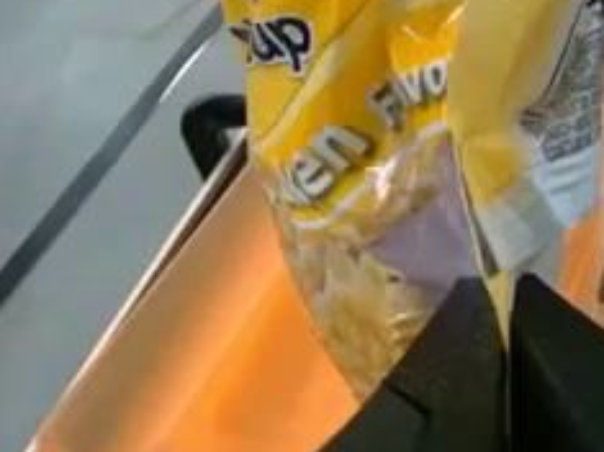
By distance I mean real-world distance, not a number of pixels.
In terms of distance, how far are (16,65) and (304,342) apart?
221.0 centimetres

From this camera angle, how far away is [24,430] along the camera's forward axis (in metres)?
1.578

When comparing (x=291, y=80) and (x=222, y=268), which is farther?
(x=222, y=268)

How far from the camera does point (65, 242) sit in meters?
1.883

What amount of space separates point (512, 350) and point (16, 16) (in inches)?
109.60

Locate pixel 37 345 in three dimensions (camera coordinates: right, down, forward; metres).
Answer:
(-0.504, 0.227, 1.710)

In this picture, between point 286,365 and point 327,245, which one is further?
point 286,365

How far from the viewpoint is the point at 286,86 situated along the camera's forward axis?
120 mm

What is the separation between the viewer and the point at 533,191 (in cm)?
9.8

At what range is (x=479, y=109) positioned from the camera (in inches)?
3.77

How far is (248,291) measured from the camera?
0.495m

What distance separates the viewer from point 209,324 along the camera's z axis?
483 mm

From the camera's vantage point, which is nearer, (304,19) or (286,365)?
(304,19)

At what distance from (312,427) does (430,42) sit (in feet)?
1.143

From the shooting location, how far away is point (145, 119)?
2.101 meters

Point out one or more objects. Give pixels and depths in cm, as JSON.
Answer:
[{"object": "yellow Maruchan noodle packet", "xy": [407, 29], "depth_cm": 10.3}]

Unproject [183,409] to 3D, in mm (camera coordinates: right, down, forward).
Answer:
(-60, 96, 456)
